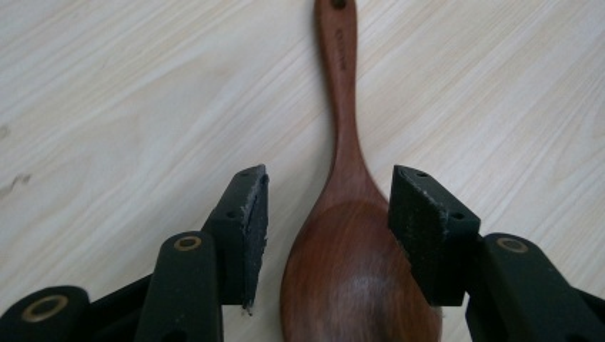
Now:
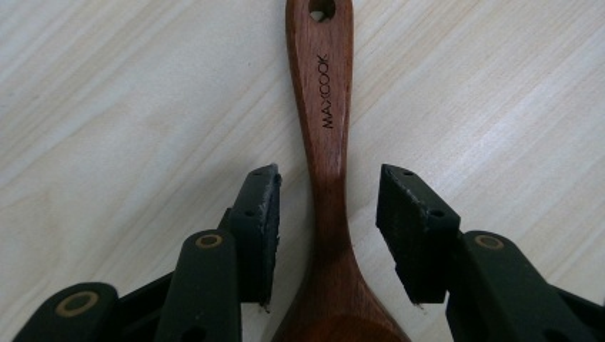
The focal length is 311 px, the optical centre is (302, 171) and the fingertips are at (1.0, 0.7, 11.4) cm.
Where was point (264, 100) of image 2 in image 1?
[297, 62]
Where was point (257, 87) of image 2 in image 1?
[293, 53]
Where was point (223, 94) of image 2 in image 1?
[269, 56]
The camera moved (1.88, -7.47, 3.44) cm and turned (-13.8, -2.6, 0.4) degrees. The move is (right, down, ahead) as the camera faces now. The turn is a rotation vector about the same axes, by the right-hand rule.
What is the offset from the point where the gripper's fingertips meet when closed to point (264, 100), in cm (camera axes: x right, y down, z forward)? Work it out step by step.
In image 1: (297, 62)
Lens distortion: small
Without the rotation = (297, 62) rotated by (13.8, 2.6, -0.4) degrees = (310, -32)
Parallax in y = -32 - 100 = -132 px
Pixels from centre = -32 - 171 = -203 px
Depth = (focal length * move down - pixels from centre * move ahead) / parallax = (311 * (-7.47) - (-203) * 3.44) / (-132) = (-2323.17 - (-698.32)) / (-132) = -1624.85 / (-132) = 12.3 cm
Right of the camera = (x - centre x) * depth / focal length = (264 - 302) * 12.3 / 311 = -1.5 cm
Down from the camera = (y - centre y) * depth / focal length = (100 - 171) * 12.3 / 311 = -2.8 cm
From the fingertips = (right, down, depth) - fingertips = (-1.5, -2.8, 12.3) - (1.0, 0.7, 11.4) = (-2.5, -3.5, 0.9) cm
Between the fingers? no
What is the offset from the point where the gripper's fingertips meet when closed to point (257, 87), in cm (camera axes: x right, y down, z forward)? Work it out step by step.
In image 1: (293, 53)
Lens distortion: small
Without the rotation = (293, 53) rotated by (13.8, 2.6, -0.4) degrees = (306, -43)
Parallax in y = -43 - 87 = -130 px
Pixels from centre = -43 - 171 = -214 px
Depth = (focal length * move down - pixels from centre * move ahead) / parallax = (311 * (-7.47) - (-214) * 3.44) / (-130) = (-2323.17 - (-736.16)) / (-130) = -1587.01 / (-130) = 12.2 cm
Right of the camera = (x - centre x) * depth / focal length = (257 - 302) * 12.2 / 311 = -1.8 cm
Down from the camera = (y - centre y) * depth / focal length = (87 - 171) * 12.2 / 311 = -3.3 cm
From the fingertips = (right, down, depth) - fingertips = (-1.8, -3.3, 12.2) - (1.0, 0.7, 11.4) = (-2.8, -4.0, 0.8) cm
Between the fingers? no
